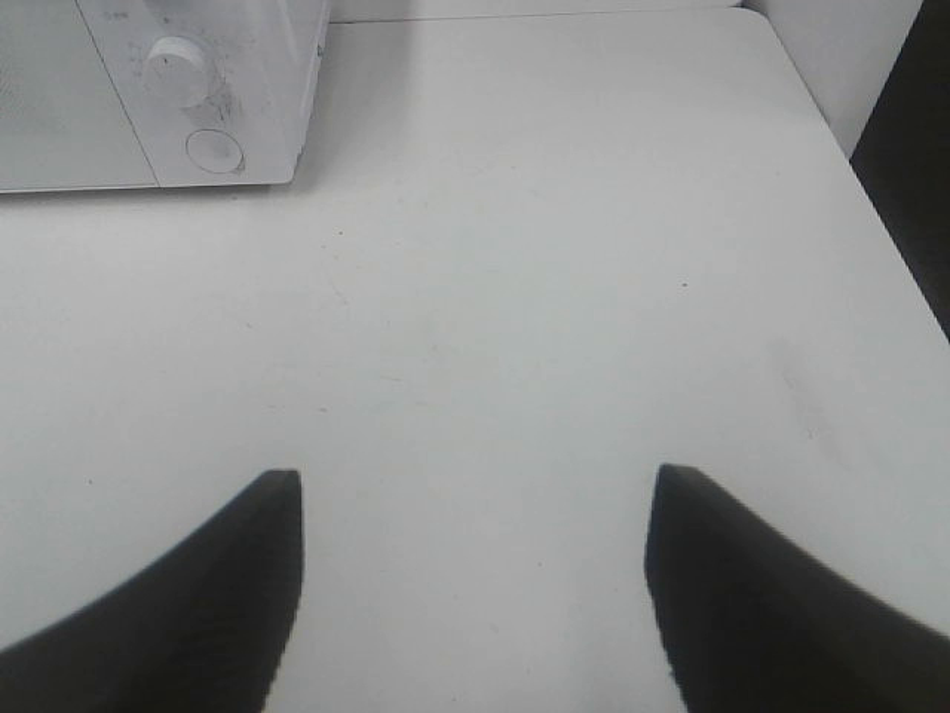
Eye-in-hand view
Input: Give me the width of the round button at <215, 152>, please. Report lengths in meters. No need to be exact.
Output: 0.03 meters
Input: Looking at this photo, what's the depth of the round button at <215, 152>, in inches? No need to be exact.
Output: 20 inches
